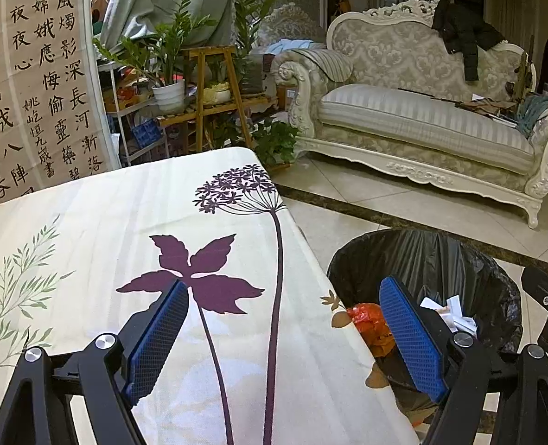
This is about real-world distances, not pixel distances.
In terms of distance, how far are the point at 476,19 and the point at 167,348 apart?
7.763 feet

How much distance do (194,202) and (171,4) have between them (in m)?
1.42

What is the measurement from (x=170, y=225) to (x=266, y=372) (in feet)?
0.68

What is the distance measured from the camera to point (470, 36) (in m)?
1.27

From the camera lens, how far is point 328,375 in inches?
6.94

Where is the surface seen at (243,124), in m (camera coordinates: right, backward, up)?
(-0.151, -1.314, 0.472)

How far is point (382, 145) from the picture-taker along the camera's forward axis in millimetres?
1444

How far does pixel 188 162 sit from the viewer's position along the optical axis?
0.45 meters

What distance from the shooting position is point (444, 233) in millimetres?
1201

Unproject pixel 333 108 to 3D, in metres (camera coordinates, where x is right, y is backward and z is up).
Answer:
(0.325, -1.448, 0.621)

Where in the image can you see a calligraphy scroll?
(2, 59)

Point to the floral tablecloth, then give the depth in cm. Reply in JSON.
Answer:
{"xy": [94, 249], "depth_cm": 28.6}

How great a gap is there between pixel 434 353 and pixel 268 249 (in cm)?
21.9

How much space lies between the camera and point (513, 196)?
3.818 feet

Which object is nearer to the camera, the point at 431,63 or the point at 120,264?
the point at 120,264

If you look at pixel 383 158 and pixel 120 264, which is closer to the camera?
pixel 120 264

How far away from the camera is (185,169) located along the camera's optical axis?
1.404ft

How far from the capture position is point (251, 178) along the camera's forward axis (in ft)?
1.27

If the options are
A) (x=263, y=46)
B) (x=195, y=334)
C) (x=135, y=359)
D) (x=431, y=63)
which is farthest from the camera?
(x=263, y=46)
